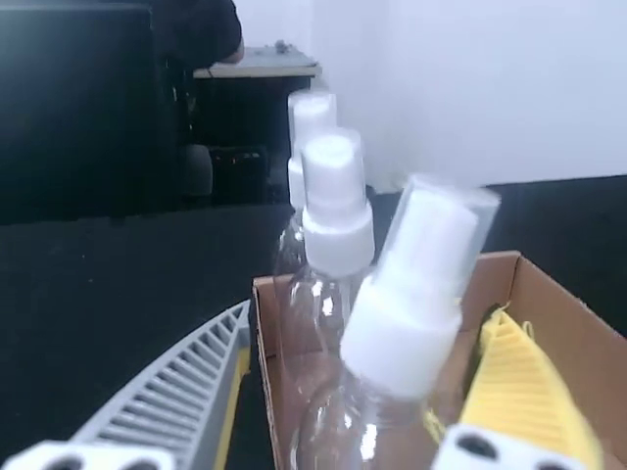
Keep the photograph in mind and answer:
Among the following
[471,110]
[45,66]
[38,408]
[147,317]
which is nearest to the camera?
[38,408]

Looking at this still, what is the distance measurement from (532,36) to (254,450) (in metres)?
0.915

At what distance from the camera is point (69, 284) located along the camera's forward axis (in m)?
0.357

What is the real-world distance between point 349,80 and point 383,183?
0.370m

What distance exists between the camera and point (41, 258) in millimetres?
393

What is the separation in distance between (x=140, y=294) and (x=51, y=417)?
11.2cm

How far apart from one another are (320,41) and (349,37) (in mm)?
199

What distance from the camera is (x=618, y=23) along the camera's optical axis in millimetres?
703

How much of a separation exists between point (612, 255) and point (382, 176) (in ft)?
3.633

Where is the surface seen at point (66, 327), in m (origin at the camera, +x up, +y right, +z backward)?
(-0.068, -0.163, -0.311)

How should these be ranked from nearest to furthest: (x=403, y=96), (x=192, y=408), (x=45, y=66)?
1. (x=192, y=408)
2. (x=45, y=66)
3. (x=403, y=96)

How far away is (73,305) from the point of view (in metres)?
0.334

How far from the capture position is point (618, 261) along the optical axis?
1.271 feet

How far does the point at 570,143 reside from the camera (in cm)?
82.3

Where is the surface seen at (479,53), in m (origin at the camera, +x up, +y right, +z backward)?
(0.387, 0.391, -0.982)

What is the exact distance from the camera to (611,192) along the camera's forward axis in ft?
1.735

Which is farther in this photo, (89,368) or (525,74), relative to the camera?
(525,74)

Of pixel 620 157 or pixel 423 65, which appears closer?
pixel 620 157

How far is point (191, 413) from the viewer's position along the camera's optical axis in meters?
0.087

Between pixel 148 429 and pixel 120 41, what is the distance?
57.2 centimetres

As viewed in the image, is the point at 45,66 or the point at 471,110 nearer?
the point at 45,66

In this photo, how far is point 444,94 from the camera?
1.114 m

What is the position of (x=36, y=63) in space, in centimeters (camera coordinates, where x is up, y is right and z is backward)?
(19.9, -31.6, -53.4)
